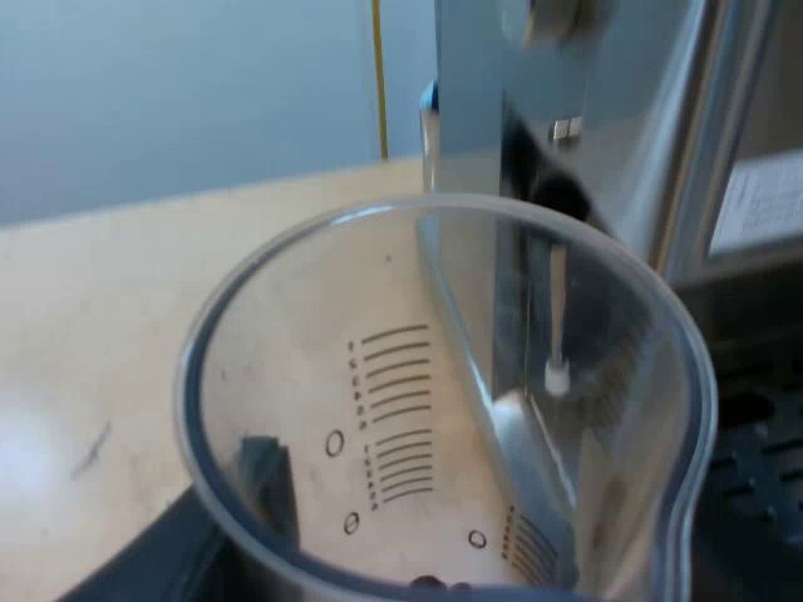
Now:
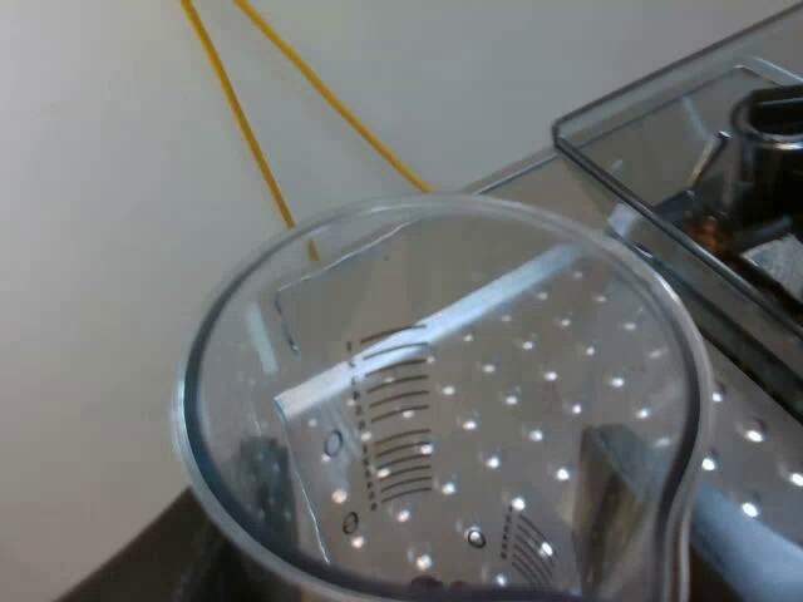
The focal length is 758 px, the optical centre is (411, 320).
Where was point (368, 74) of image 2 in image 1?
out of view
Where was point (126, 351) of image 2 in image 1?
[174, 84]
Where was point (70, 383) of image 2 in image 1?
[111, 100]
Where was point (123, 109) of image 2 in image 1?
out of view
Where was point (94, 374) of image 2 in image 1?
[137, 99]
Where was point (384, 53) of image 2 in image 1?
out of view
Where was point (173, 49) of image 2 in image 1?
out of view
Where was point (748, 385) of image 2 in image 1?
out of view
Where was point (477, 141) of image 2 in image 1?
out of view
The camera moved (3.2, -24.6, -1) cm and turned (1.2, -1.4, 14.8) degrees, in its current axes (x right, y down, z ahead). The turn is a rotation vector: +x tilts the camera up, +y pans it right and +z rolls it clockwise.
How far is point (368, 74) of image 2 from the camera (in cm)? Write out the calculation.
Same point in image 1: out of view, so can't triangulate
Depth by eye ≈ 95.1 cm
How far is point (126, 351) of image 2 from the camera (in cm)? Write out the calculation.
Same point in image 1: (174, 84)
Lens distortion: small
Without the rotation = (174, 84) rotated by (-1.2, 1.4, -14.8) degrees = (146, 168)
Shift in y = 168 - 351 = -183 px
Pixels from centre = 168 - 320 = -152 px
Depth = (focal length · move down - pixels from centre · move ahead) / shift = (758 · (-24.6) - (-152) · (-1)) / (-183) = (-18646.8 - 152) / (-183) = -18798.8 / (-183) = 102.7 cm
